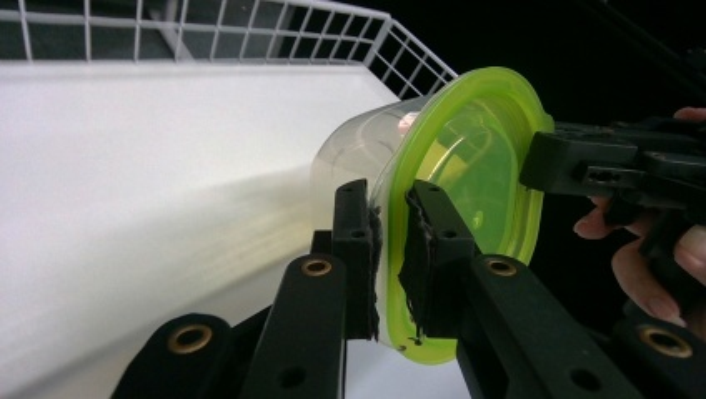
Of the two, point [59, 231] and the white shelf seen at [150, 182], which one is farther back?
Out of point [59, 231] and the white shelf seen at [150, 182], the one further from the camera is the white shelf seen at [150, 182].

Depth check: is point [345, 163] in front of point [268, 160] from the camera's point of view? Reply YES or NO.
YES.

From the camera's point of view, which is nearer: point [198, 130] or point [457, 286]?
Out of point [198, 130] and point [457, 286], closest to the camera is point [457, 286].

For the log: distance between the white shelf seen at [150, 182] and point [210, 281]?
The real-world distance between the white shelf seen at [150, 182] and point [210, 281] is approximately 5.7 cm.

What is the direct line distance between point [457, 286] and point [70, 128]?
The real-world distance between point [457, 286] and point [70, 128] is approximately 18.6 cm.

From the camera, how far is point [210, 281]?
Measured from the camera, point [210, 281] is 15.5 cm away.

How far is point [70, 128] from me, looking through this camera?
Point [70, 128] appears at a camera distance of 16.7 cm.

